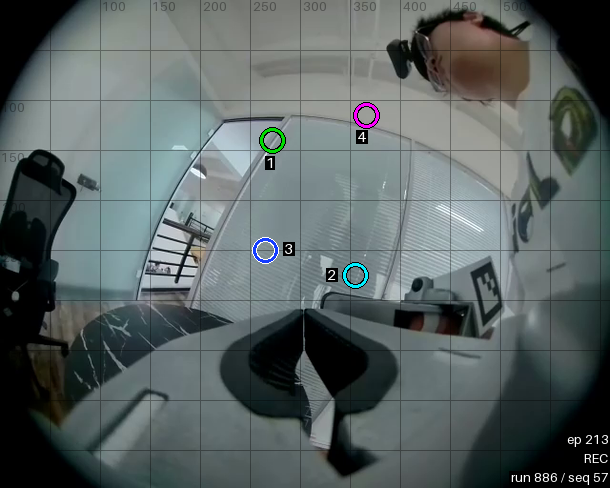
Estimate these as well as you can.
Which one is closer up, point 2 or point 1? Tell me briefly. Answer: Point 2, it seems.
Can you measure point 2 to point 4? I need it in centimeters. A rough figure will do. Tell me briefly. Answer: Around 127 centimetres, point to point.
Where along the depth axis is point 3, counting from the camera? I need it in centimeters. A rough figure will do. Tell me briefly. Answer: Approximately 86 centimetres.
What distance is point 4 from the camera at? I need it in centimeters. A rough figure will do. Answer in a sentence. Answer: The depth is 91 centimetres.
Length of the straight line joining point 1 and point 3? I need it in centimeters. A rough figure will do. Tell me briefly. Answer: ~94 centimetres
